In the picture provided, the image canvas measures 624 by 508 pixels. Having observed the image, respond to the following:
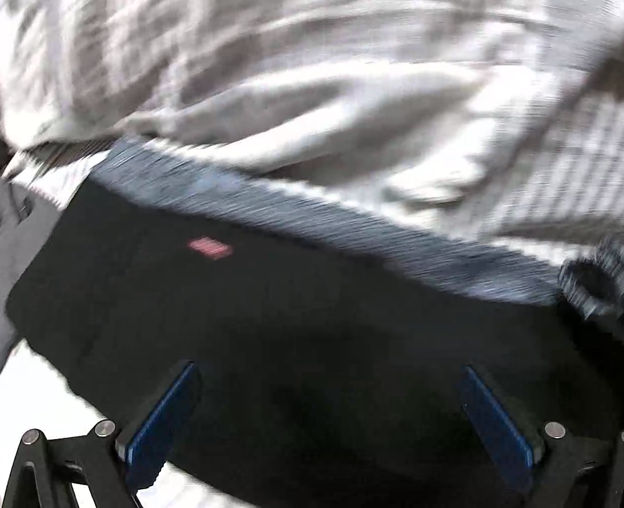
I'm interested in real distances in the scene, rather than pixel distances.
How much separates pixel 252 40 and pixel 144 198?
0.578 ft

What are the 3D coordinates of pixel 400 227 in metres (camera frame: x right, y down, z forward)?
(0.062, -0.019, 0.211)

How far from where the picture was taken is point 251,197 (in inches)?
9.35

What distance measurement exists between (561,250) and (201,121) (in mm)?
298

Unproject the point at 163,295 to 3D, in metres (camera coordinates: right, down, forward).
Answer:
(-0.113, 0.030, 0.215)

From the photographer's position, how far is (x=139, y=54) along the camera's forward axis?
0.571 feet

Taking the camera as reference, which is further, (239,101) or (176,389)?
(239,101)

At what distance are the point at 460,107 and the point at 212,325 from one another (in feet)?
0.70

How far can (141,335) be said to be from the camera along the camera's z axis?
20.0 cm

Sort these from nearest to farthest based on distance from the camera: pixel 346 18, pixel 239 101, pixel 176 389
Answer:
pixel 176 389, pixel 346 18, pixel 239 101

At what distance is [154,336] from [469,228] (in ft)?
0.80

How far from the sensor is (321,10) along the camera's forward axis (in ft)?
0.47

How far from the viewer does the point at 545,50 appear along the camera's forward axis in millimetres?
100

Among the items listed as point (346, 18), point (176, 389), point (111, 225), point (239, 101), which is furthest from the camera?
point (111, 225)

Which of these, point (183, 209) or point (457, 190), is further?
point (183, 209)

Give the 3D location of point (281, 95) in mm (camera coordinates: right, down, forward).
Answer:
(-21, -104, 184)

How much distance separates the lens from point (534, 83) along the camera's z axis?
122 millimetres

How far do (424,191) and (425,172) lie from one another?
0.61 inches

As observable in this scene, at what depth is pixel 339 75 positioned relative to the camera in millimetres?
170

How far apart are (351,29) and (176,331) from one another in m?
0.23

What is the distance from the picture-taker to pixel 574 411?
112mm

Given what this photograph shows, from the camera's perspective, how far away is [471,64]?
140 mm
